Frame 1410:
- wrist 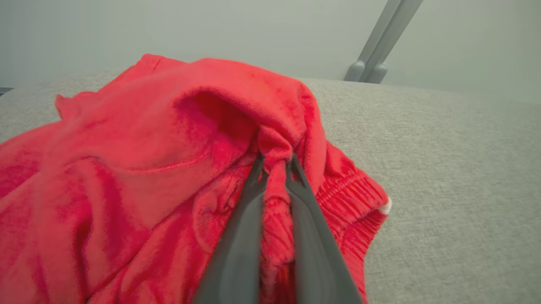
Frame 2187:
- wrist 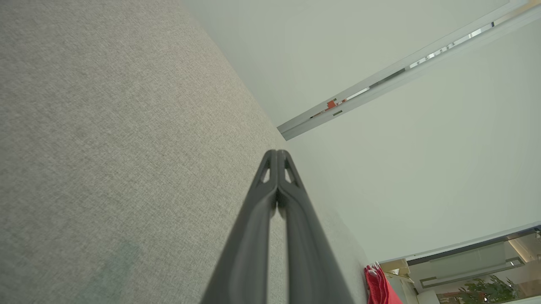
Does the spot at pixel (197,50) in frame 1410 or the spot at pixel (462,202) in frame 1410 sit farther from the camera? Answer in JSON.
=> {"value": "spot at pixel (197,50) in frame 1410"}
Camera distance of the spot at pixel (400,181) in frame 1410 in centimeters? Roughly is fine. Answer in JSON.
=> {"value_cm": 16}
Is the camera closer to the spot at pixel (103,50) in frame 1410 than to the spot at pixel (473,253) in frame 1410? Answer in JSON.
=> {"value": false}
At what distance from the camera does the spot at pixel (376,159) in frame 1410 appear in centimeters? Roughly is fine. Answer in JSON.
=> {"value_cm": 17}
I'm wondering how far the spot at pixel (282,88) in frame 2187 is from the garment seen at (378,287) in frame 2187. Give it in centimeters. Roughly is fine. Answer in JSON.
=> {"value_cm": 64}
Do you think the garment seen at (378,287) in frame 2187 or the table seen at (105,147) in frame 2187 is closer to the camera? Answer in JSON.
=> {"value": "table"}
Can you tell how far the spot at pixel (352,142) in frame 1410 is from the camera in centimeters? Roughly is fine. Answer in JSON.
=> {"value_cm": 17}
